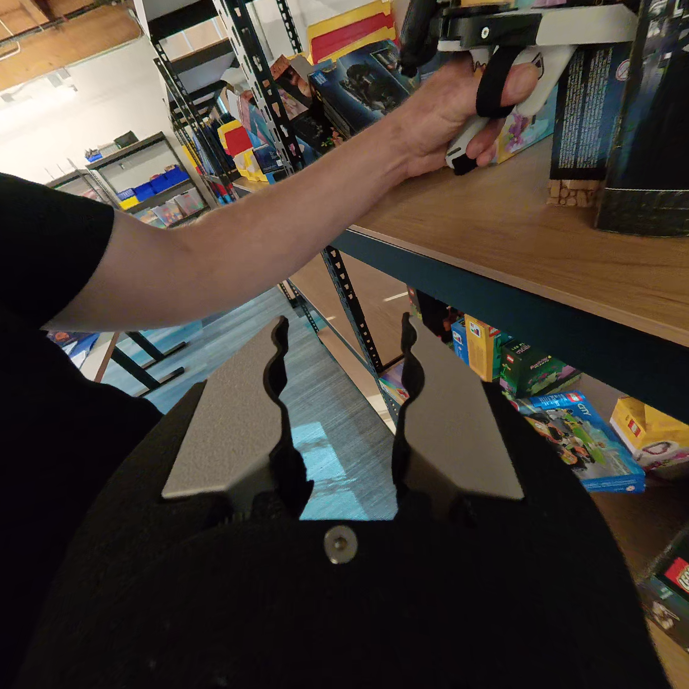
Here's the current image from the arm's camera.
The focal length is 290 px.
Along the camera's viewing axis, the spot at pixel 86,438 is 20 centimeters out.
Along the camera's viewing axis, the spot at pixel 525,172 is 36 centimeters out.
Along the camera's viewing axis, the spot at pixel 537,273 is 22 centimeters out.
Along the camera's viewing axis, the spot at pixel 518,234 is 27 centimeters out.
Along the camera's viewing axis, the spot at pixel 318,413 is 175 centimeters out.
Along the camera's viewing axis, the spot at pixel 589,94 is 22 centimeters out.
